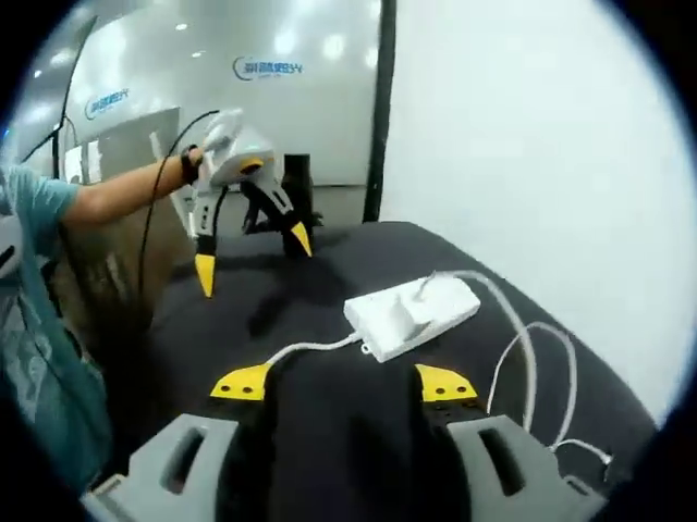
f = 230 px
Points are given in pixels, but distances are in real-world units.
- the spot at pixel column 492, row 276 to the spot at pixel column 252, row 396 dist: 54.1 centimeters
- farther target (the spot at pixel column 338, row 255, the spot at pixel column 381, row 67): the spot at pixel column 381, row 67
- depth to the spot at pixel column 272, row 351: 25.8 centimeters
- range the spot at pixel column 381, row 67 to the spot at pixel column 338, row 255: 77.2 centimeters
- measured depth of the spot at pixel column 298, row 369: 24.0 centimeters
